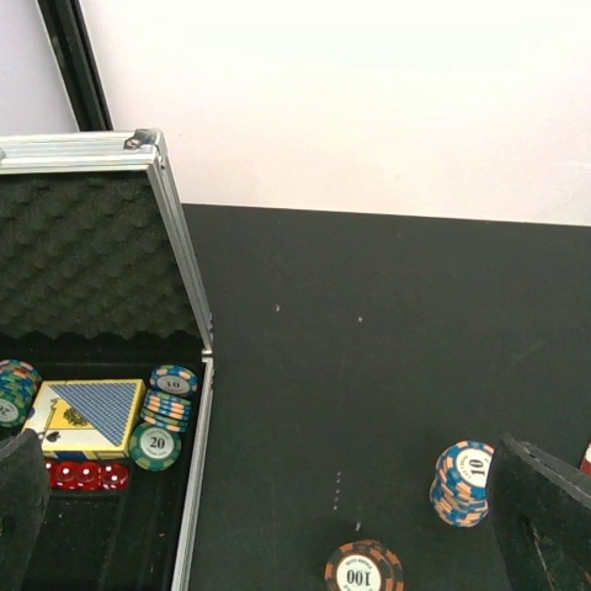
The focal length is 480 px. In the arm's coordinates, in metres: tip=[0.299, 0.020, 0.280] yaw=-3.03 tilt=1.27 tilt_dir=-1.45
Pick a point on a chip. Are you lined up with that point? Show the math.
Chip: at (363, 565)
Where the gripper would land if lowered straight down: below the image
Error right in the image ≈ 0.052 m
Error up in the image ≈ 0.057 m
Image right, in the arm's axes = (cos(yaw), sin(yaw)) = (cos(-3.03), sin(-3.03)) = (-0.994, -0.111)
Image up, in the arm's axes = (-sin(yaw), cos(yaw)) = (0.111, -0.994)
Move = error right × image right + error up × image up = 0.052 × (-0.994, -0.111) + 0.057 × (0.111, -0.994) = (-0.045, -0.062) m
Goal = tip + move = (0.299, 0.020) + (-0.045, -0.062) = (0.254, -0.042) m
Length of the move = √((-0.045)² + (-0.062)²) = 0.077 m
Lined up (within 0.02 m)? 0.077 ≥ 0.02, so no
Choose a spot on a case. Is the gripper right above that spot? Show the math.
Case: at (40, 249)
Where the gripper would land if lowered straight down: below the image
Error right in the image ≈ -0.164 m
Error up in the image ≈ 0.217 m
Image right, in the arm's axes = (cos(yaw), sin(yaw)) = (cos(-3.03), sin(-3.03)) = (-0.994, -0.111)
Image up, in the arm's axes = (-sin(yaw), cos(yaw)) = (0.111, -0.994)
Move = error right × image right + error up × image up = -0.164 × (-0.994, -0.111) + 0.217 × (0.111, -0.994) = (0.187, -0.197) m
Goal = tip + move = (0.299, 0.020) + (0.187, -0.197) = (0.486, -0.177) m
Length of the move = √(0.187² + (-0.197)²) = 0.272 m
Lined up (within 0.02 m)? 0.272 ≥ 0.02, so no
